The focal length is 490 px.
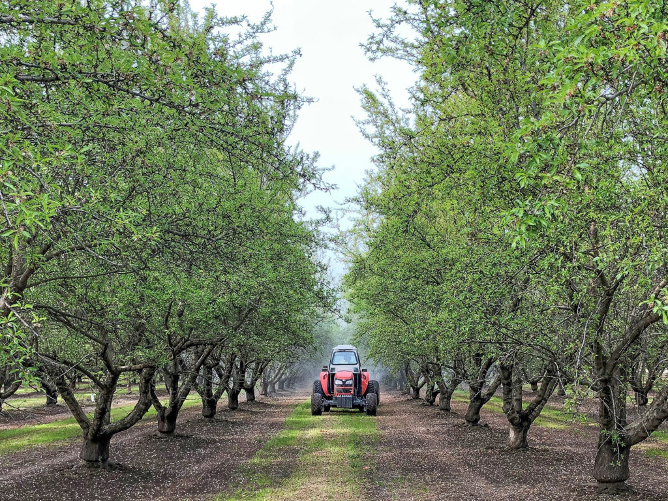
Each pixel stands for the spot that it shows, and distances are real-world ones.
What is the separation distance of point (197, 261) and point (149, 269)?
142 centimetres

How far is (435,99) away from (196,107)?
6.85m

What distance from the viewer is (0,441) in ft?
61.8

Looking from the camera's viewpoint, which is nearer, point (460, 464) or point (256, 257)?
point (256, 257)

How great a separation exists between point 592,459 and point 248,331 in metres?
10.5

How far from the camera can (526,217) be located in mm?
4082

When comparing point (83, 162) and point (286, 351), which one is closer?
point (83, 162)

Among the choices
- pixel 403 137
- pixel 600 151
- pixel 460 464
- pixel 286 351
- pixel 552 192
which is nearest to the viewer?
pixel 552 192

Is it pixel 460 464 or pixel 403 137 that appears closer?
pixel 403 137

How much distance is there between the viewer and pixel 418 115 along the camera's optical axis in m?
12.1

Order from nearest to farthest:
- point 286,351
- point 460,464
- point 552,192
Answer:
point 552,192, point 460,464, point 286,351

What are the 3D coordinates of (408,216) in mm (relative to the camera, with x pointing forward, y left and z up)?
(12961, -1955, 904)

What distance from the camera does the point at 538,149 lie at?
4.58 metres

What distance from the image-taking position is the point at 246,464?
45.5 ft

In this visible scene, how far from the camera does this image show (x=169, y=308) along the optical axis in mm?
11039

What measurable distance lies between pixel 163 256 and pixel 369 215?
2564 centimetres

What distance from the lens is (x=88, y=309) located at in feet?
34.7

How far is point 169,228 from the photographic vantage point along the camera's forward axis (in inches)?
312

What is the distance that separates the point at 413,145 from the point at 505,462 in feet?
29.8

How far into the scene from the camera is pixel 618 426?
31.9 ft

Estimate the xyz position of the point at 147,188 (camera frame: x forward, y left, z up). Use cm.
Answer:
(877, 333, 111)

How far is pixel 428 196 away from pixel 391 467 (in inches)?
288

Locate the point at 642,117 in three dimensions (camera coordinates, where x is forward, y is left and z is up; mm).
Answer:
(7852, -4941, 2134)
